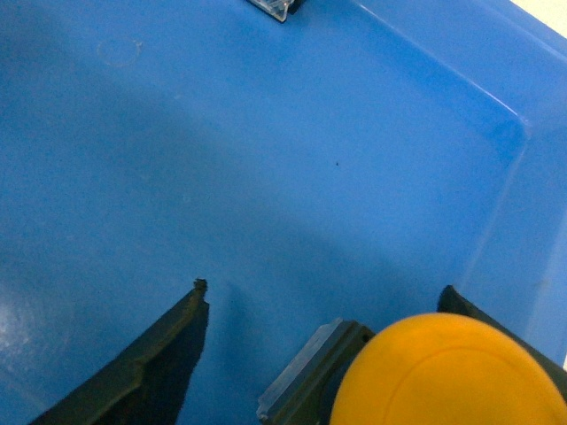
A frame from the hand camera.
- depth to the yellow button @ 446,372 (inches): 2.4
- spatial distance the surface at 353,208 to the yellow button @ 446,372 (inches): 3.5
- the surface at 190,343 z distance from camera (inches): 3.5
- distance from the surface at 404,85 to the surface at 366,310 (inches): 4.4
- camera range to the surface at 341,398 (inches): 2.6
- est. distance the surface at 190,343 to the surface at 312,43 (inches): 5.8
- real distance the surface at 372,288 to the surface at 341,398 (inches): 2.8
